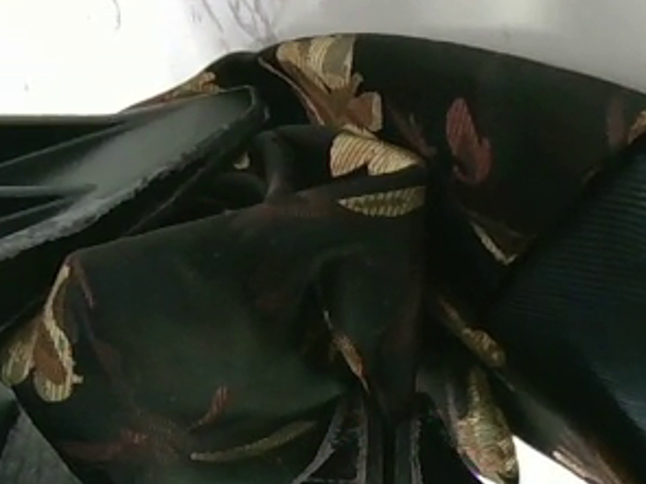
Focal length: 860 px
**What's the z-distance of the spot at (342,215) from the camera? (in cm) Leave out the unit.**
11.8

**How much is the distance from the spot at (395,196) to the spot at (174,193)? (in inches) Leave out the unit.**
1.6

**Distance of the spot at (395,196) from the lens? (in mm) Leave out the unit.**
118

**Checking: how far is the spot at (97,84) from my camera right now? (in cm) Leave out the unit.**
25.6

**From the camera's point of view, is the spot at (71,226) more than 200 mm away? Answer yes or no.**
no

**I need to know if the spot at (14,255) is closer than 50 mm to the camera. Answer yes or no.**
no

